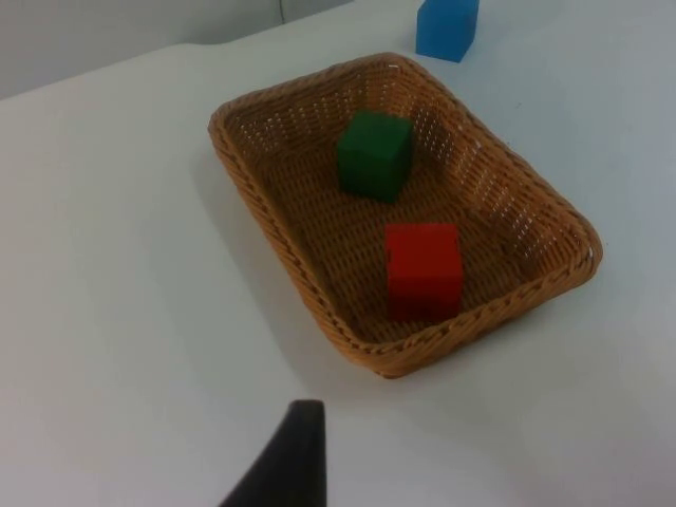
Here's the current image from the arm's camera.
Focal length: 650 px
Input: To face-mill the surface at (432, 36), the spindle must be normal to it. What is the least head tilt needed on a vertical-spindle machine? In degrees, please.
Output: about 90 degrees
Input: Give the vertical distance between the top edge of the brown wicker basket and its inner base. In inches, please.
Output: about 2.2 inches
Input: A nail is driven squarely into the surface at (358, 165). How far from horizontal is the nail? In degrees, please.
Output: about 0 degrees
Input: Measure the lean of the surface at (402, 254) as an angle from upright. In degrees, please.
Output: about 89 degrees
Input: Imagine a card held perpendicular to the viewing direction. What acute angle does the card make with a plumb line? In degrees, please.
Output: about 49 degrees
